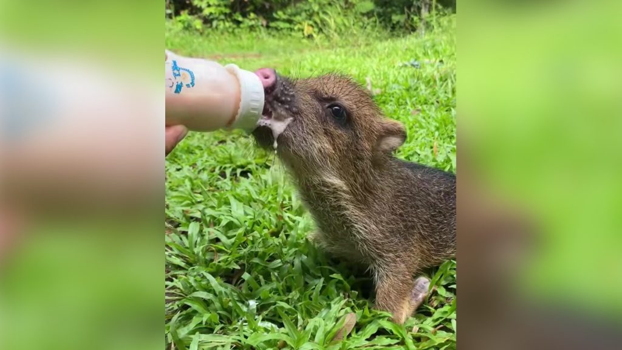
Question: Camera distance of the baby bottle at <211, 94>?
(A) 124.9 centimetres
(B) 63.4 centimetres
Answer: B

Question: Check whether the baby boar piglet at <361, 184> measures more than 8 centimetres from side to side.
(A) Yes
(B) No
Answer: A

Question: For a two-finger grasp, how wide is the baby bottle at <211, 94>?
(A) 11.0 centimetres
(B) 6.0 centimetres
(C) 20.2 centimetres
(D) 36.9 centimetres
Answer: B

